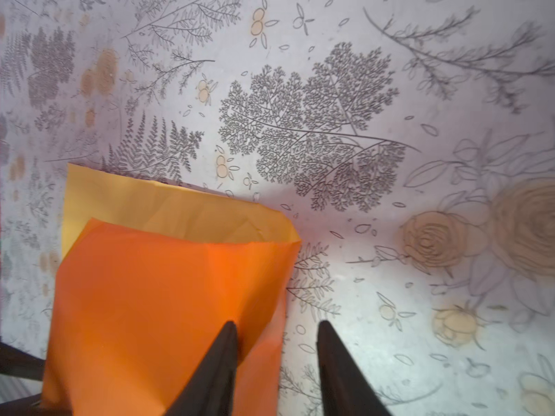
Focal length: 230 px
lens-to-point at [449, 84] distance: 112 mm.
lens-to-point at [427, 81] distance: 116 mm.
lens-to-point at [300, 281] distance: 153 mm.
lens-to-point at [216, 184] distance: 185 mm.
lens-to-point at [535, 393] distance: 103 mm.
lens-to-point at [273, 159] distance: 160 mm.
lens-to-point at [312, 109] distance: 145 mm.
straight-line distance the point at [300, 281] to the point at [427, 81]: 126 mm.
